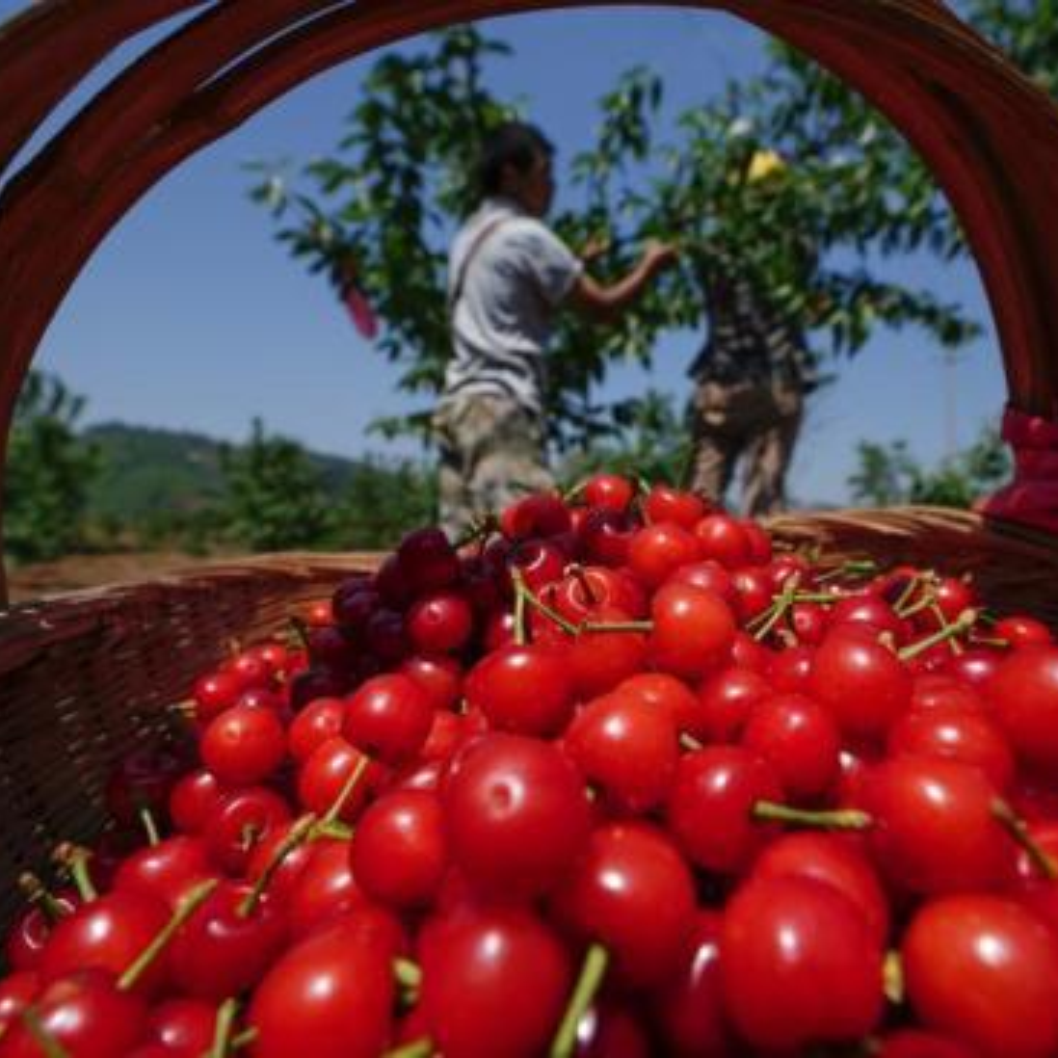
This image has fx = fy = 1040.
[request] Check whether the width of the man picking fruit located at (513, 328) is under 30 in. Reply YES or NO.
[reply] YES.
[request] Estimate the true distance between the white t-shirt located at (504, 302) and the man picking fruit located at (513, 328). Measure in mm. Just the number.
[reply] 75
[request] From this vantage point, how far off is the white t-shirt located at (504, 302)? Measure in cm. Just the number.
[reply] 268.1
